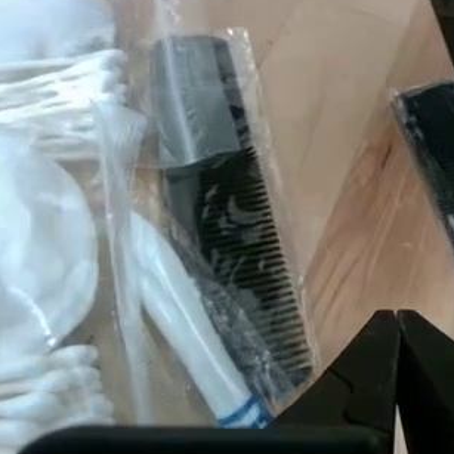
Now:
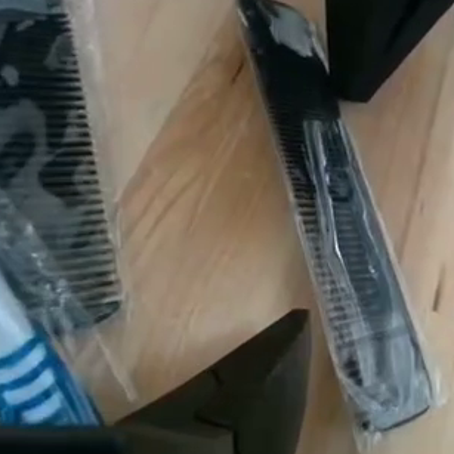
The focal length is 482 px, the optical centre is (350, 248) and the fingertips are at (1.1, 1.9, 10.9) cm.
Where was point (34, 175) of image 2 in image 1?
[242, 272]
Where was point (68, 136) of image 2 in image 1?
[262, 237]
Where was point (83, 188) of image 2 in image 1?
[277, 276]
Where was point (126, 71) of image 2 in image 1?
[299, 177]
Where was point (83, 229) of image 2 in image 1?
[279, 309]
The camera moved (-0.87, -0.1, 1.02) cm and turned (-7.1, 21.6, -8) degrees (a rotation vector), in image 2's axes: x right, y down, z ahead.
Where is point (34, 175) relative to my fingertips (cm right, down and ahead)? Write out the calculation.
Match in image 1: (242, 272)
Lens distortion: small, but the shift is too small to rely on once the turn is undone
Depth ≈ 10.1 cm
Right of the camera = (x − centre x) × depth / focal length = (34 − 350) × 10.1 / 482 = -6.6 cm
Down from the camera = (y − centre y) × depth / focal length = (175 − 248) × 10.1 / 482 = -1.5 cm
From the fingertips = (right, down, depth) − fingertips = (-6.6, -1.5, 10.1) − (1.1, 1.9, 10.9) = (-7.7, -3.4, -0.8) cm
Between the fingers? no
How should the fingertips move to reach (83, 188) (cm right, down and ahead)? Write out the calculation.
Match in image 1: (277, 276)
Lens distortion: small, but the shift is too small to rely on once the turn is undone
Depth ≈ 10.7 cm
Right of the camera = (x − centre x) × depth / focal length = (83 − 350) × 10.7 / 482 = -5.9 cm
Down from the camera = (y − centre y) × depth / focal length = (188 − 248) × 10.7 / 482 = -1.3 cm
From the fingertips = (right, down, depth) − fingertips = (-5.9, -1.3, 10.7) − (1.1, 1.9, 10.9) = (-7.0, -3.2, -0.2) cm
Between the fingers? no
